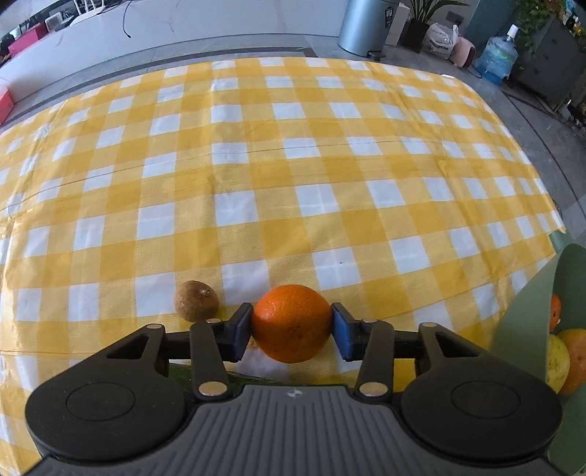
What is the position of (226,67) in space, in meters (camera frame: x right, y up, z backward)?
(-0.085, 0.219, -0.281)

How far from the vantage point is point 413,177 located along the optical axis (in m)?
0.234

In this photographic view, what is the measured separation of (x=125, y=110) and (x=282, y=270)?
249 millimetres

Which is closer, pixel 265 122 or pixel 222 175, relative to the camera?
pixel 222 175

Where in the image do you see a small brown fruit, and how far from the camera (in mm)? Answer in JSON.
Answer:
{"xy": [196, 301], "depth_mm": 145}

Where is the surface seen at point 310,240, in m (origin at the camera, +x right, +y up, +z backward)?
(0.011, 0.003, -0.193)

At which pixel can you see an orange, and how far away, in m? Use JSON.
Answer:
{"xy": [292, 323], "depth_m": 0.126}

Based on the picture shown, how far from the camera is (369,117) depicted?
0.264 meters

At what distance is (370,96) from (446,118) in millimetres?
114

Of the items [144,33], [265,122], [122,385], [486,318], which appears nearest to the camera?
[122,385]

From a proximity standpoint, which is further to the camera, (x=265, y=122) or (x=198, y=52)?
(x=198, y=52)

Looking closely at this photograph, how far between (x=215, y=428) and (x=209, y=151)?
8.45 inches

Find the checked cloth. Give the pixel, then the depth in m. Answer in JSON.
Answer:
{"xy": [256, 176], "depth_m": 0.211}

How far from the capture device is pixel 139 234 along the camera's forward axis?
0.178 m

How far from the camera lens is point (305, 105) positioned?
259mm

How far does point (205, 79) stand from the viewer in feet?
0.871

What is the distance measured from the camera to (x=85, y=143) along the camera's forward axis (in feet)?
0.684

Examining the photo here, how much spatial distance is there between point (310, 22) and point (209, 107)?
137.0 centimetres

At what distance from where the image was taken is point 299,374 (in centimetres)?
15.3

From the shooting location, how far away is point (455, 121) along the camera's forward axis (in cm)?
29.7
